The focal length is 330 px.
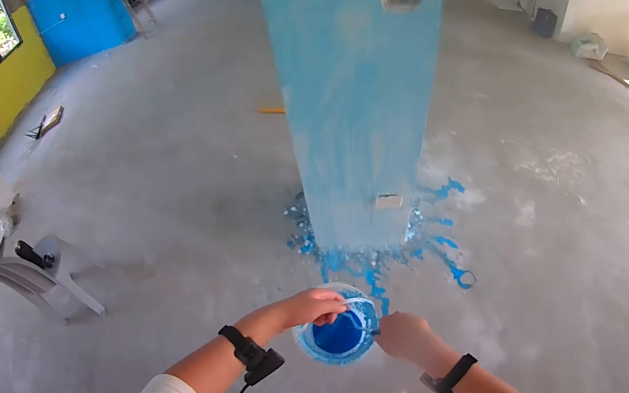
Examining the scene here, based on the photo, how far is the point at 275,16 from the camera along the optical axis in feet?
2.614

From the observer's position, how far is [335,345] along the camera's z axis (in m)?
0.725

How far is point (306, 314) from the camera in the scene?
0.488 m

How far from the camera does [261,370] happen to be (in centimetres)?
45.9

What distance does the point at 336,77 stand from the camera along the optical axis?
0.947m

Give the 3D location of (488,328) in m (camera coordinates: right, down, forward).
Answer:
(0.873, 0.685, 1.419)

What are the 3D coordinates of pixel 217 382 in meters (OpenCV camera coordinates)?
(-0.143, 0.268, 0.408)

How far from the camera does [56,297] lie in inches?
58.45

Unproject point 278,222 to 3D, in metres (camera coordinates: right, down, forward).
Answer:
(-0.217, 0.155, 1.963)

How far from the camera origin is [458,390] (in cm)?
39.5

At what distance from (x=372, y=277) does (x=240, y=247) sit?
2.577 ft

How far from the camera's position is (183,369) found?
1.296 ft

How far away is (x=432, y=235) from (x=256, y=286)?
1024 millimetres

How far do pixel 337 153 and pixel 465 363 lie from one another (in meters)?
0.910

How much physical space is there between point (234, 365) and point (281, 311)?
113 mm

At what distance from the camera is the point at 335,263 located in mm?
1765
